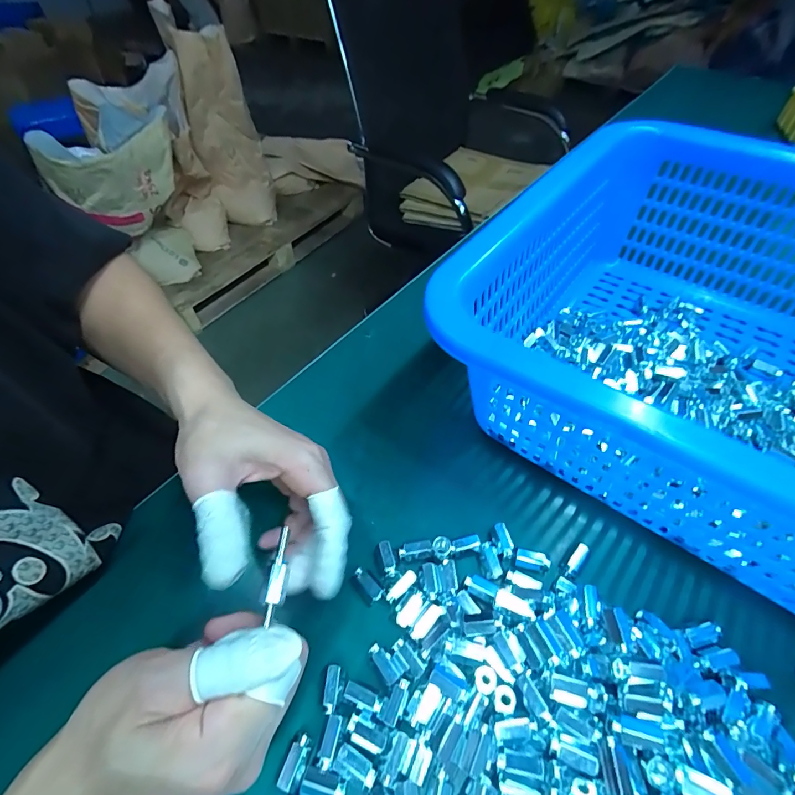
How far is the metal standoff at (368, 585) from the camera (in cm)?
25.4
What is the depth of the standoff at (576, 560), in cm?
25.9
